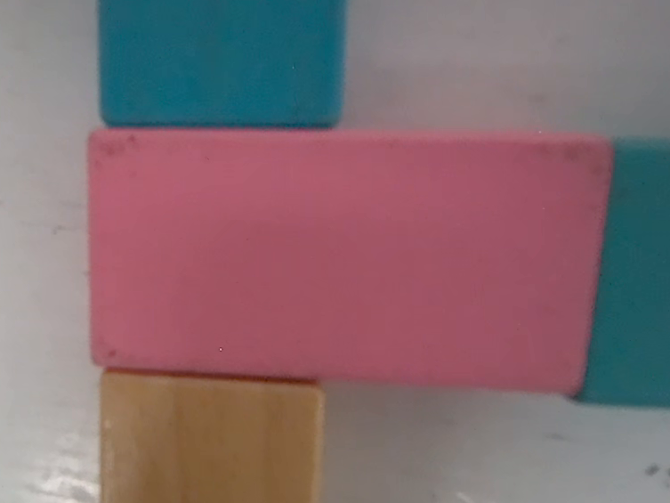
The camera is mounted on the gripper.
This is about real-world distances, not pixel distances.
What's the length of the vector from the spot at pixel (460, 156) to the spot at pixel (660, 456)?

~5.5 centimeters

What's the length of the vector from the spot at pixel (549, 291) to the spot at pixel (329, 241)?

~2.6 centimeters

What's the length of the vector from the spot at pixel (606, 341) to the spot at pixel (645, 496)?

~3.3 centimeters

the spot at pixel (660, 456) or the spot at pixel (329, 241) nearer to camera

The spot at pixel (329, 241)

So which is further, the spot at pixel (645, 496) or the spot at pixel (460, 156)?

The spot at pixel (645, 496)

How far back from the lens is the spot at pixel (549, 291)?

~7.8 centimeters

the depth at the spot at pixel (606, 341)?

~8.0 centimeters

From this vantage point, how far off is the spot at pixel (604, 356)?

~8.1 centimeters

